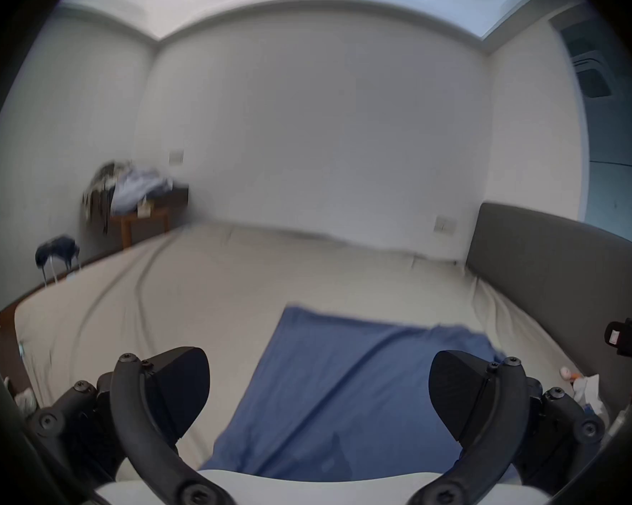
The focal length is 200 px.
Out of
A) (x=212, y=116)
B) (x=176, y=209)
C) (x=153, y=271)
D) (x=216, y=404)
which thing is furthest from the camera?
(x=176, y=209)

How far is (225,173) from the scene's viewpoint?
134.6cm

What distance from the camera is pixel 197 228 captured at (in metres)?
1.185

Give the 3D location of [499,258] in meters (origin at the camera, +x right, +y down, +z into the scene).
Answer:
(1.084, 0.040, 0.881)

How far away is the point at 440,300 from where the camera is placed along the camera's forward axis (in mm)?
727

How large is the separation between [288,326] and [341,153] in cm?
112.1

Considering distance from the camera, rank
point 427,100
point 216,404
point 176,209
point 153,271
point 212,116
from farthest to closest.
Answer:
1. point 176,209
2. point 212,116
3. point 427,100
4. point 153,271
5. point 216,404

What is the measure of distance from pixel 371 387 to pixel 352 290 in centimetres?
41.7

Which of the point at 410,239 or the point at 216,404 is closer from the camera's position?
the point at 216,404

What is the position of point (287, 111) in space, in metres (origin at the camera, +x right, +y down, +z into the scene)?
(-0.198, -0.960, 1.160)

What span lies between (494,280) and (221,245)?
5.108ft

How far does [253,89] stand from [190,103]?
23.75 inches

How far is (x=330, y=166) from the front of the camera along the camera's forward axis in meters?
1.248

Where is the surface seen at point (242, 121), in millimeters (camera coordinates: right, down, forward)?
(-535, -943, 1212)

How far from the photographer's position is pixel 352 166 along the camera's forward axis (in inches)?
48.45

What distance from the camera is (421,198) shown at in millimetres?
1224

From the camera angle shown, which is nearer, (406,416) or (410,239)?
(406,416)

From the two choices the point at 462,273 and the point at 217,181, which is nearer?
the point at 462,273

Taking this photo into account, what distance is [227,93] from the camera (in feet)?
3.757

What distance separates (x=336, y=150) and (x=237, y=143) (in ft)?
2.347

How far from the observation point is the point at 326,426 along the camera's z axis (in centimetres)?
25.5

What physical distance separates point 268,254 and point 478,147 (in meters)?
1.606

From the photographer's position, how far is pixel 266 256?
0.928 meters
